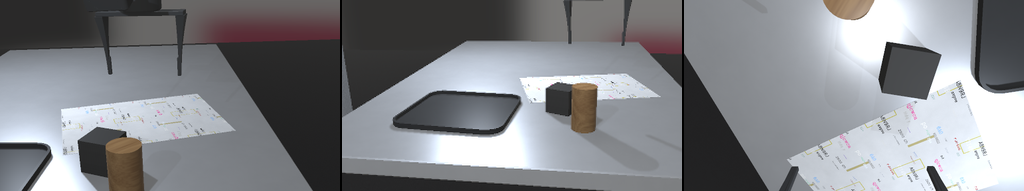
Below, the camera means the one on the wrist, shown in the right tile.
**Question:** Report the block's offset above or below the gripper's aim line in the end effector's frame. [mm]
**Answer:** up 59 millimetres

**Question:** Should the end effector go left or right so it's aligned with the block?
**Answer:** right

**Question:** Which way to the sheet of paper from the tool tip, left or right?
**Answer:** right

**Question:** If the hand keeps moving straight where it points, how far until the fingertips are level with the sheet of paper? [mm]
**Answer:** 127 millimetres

